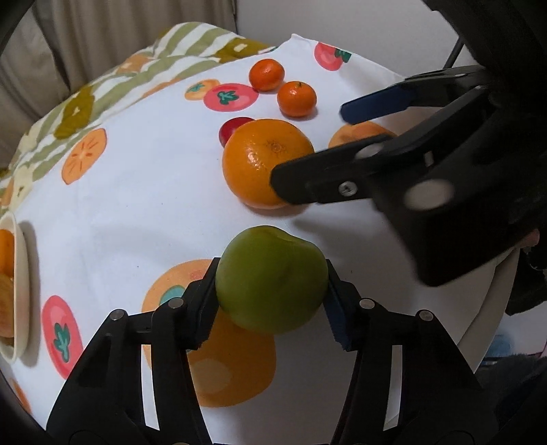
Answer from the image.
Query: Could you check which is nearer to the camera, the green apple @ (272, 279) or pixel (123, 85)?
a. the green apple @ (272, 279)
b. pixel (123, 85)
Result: a. the green apple @ (272, 279)
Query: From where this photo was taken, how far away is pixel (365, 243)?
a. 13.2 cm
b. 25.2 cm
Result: a. 13.2 cm
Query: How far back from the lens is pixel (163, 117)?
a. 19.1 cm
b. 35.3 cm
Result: a. 19.1 cm
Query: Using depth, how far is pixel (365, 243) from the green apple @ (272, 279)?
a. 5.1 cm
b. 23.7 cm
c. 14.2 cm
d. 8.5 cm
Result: d. 8.5 cm
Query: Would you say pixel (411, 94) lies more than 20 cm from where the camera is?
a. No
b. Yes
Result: a. No
